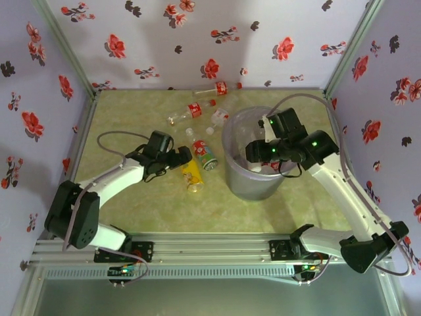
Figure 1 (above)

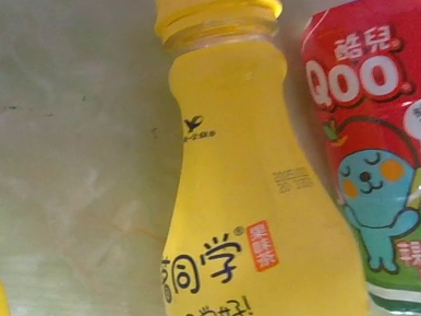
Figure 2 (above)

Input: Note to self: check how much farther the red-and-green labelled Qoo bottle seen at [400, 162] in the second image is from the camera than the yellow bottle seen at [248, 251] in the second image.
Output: approx. 3.4cm
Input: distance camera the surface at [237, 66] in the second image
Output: approx. 13.3cm
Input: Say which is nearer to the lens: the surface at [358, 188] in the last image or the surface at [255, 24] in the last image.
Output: the surface at [255, 24] in the last image
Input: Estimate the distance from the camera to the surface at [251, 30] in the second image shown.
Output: approx. 13.5cm
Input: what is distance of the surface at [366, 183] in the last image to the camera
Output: approx. 16.0cm
